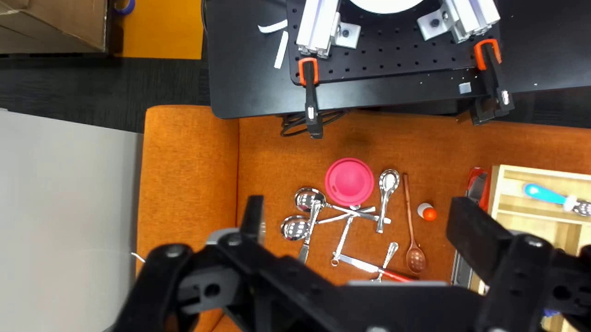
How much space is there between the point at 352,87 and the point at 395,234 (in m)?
0.427

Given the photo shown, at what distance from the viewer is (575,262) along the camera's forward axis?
11.3 centimetres

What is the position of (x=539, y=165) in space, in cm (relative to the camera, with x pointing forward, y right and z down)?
(78.2, 56.3, -0.6)

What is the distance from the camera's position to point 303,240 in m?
0.851

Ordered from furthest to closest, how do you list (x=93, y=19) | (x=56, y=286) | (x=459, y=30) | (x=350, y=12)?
(x=93, y=19)
(x=56, y=286)
(x=350, y=12)
(x=459, y=30)

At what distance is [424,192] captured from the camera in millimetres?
800

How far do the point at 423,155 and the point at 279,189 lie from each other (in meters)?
0.360

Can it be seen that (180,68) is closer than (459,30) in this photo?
No

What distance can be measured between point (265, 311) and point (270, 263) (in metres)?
0.014

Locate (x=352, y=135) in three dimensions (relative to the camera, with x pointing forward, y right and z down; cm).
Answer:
(83.8, 13.9, -8.1)

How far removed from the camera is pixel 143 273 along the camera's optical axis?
97mm

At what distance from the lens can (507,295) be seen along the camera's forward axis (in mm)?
83

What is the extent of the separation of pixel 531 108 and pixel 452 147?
603 millimetres

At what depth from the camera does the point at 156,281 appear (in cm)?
9.4

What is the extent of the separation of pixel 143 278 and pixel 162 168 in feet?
2.390

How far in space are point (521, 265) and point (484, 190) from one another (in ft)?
2.179

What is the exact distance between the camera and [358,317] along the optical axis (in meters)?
0.074

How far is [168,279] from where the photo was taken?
94 mm

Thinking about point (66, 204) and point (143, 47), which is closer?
point (66, 204)

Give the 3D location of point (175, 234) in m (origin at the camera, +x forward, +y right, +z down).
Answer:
(0.779, -0.276, 0.154)

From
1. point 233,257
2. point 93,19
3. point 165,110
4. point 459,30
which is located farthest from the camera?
point 93,19

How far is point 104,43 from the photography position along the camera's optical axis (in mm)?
1356

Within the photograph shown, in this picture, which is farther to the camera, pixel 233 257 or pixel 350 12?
pixel 350 12
